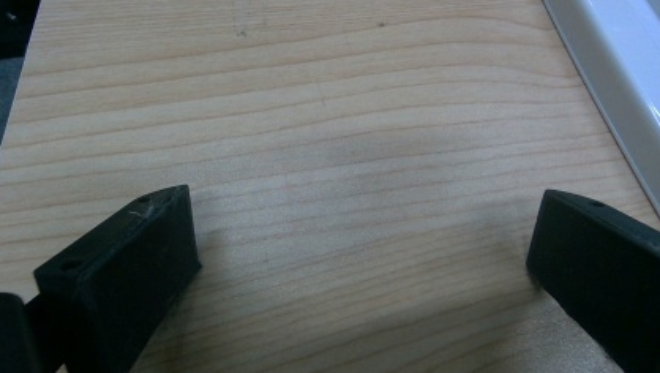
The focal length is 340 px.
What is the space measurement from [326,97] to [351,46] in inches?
1.03

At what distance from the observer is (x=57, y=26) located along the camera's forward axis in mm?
136

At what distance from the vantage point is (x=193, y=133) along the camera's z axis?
0.115m

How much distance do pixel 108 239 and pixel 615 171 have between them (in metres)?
0.141

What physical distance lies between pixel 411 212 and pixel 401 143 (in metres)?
0.024

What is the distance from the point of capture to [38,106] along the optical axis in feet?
0.392

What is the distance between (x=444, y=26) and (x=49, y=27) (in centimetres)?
15.7

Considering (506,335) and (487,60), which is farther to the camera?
(487,60)

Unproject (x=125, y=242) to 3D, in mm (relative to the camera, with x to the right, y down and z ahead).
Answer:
(-37, 10, 62)

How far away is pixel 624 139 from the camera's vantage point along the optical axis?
114 millimetres

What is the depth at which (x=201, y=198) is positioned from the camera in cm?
10.5

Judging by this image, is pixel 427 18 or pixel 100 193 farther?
pixel 427 18

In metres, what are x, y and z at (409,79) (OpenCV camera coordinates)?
(0.029, -0.039, 0.125)

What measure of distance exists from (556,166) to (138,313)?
0.123m

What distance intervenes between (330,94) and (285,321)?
0.251 feet

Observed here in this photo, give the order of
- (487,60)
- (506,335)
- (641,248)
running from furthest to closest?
(487,60), (506,335), (641,248)

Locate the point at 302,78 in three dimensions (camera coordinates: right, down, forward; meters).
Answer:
(-0.010, -0.039, 0.125)

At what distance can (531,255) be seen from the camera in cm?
9.2

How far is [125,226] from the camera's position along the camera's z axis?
66 mm

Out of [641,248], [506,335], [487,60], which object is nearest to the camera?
[641,248]

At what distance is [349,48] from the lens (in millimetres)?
131

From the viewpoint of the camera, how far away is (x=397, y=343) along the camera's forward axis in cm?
8.8

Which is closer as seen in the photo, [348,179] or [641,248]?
[641,248]
